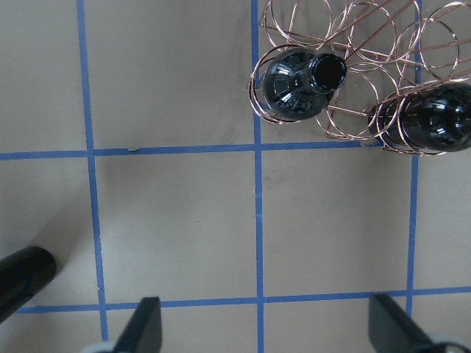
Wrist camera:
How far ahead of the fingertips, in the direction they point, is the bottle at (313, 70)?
106mm
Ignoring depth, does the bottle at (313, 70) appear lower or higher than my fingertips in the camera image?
Higher
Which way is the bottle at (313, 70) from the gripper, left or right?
Right
